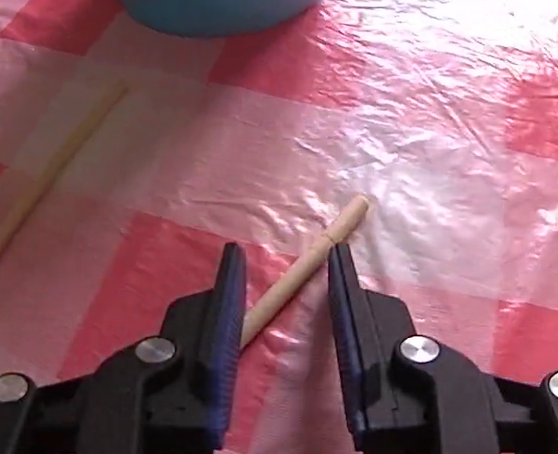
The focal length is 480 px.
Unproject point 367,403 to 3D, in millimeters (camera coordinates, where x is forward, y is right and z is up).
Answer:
(76, 14, -30)

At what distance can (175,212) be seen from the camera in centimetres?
14.5

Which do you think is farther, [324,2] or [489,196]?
[324,2]

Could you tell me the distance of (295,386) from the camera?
0.121 metres

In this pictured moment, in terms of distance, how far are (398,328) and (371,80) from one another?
108 mm

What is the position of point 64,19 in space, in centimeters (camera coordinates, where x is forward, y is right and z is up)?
(18.8, -9.9, 9.0)

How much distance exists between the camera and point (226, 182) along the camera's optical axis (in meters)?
0.150

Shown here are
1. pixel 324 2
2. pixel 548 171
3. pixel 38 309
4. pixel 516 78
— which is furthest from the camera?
pixel 324 2

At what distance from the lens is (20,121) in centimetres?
16.1

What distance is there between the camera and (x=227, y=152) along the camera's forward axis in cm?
15.6

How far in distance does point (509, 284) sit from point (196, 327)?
0.093m

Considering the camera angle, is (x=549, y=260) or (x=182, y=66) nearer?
(x=549, y=260)

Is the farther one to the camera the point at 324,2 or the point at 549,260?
the point at 324,2

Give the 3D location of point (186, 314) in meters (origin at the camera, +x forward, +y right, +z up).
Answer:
(0.096, -0.019, -0.018)

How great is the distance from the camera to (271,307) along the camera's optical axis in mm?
130

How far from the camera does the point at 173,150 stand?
6.15 inches

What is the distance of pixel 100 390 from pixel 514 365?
106mm

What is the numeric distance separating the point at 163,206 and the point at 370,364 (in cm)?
8.7

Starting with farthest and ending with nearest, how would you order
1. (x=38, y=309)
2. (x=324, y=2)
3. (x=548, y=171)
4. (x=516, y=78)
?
(x=324, y=2) > (x=516, y=78) > (x=548, y=171) > (x=38, y=309)

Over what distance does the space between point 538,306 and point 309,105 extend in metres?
0.102

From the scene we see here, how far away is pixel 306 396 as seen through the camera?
0.391 ft

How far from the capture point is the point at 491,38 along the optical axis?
181mm

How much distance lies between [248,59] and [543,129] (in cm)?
11.6
